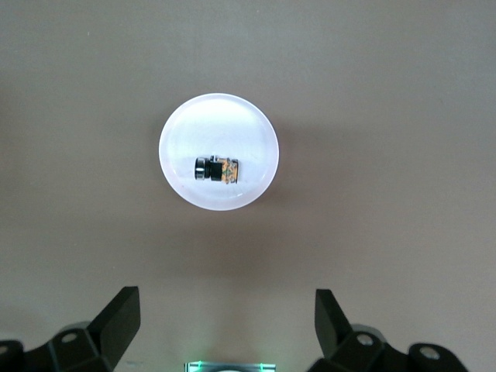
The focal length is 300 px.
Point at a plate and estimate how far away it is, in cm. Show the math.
Position in the image: (215, 124)
Opposite edges: (159, 151), (278, 151)
Size in the image = 278 − 159 = 119 px
Actual size ≈ 18.4 cm
Depth = focal length × actual size ÷ size in the image = 300 × 18.4 ÷ 119 = 46.4 cm
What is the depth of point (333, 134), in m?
0.473
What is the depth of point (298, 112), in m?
0.461
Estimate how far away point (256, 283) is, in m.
0.564
